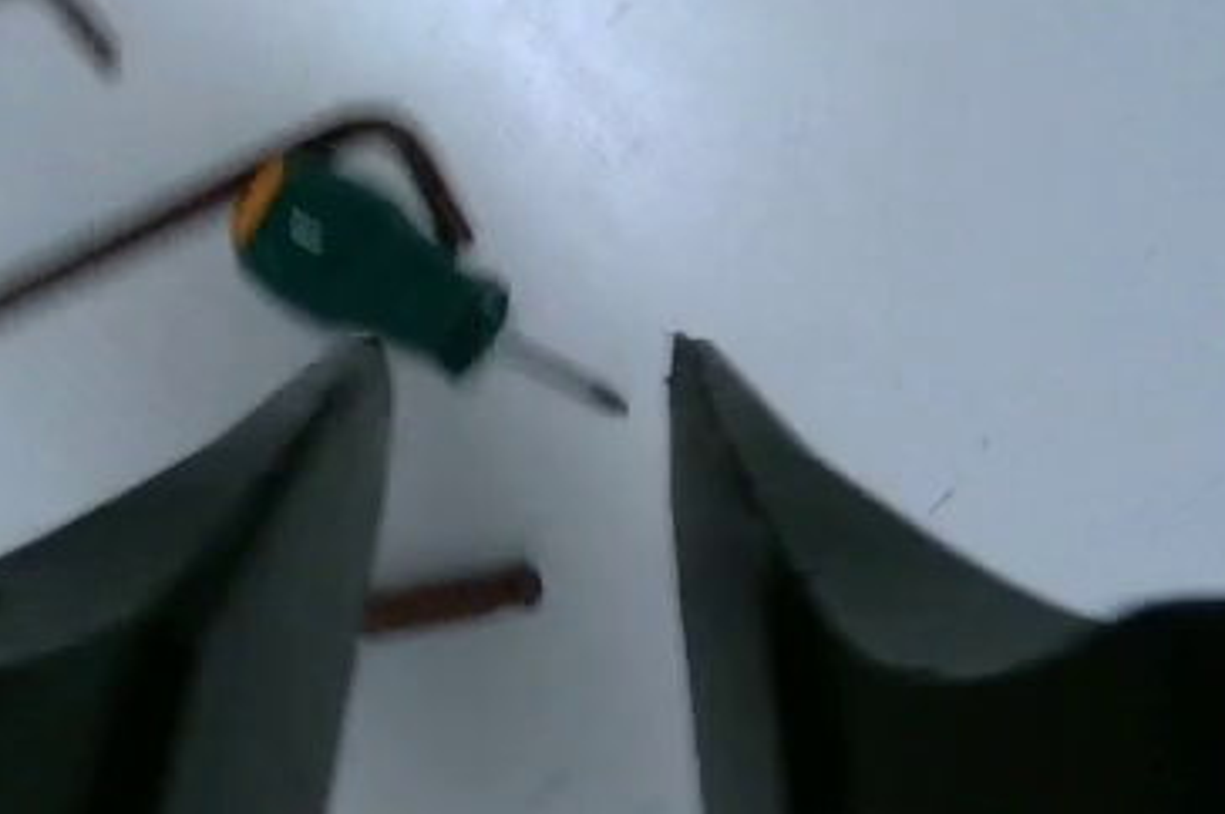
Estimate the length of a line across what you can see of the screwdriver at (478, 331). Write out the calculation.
True size ≈ 10.4 cm
Edge pixels: (244, 197), (621, 413)
Size in pixels = √((621 - 244)² + (413 - 197)²) = 434 px
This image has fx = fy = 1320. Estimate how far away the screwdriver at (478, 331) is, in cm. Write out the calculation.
Distance = focal length × true size / size in pixels = 1320 × 10.4 / 434 = 31.6 cm
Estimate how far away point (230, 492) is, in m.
0.097
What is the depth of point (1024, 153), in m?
0.330
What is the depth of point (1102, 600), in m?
0.339
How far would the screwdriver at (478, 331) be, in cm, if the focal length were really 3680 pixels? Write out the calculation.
Distance = focal length × true size / size in pixels = 3680 × 10.4 / 434 = 88.2 cm
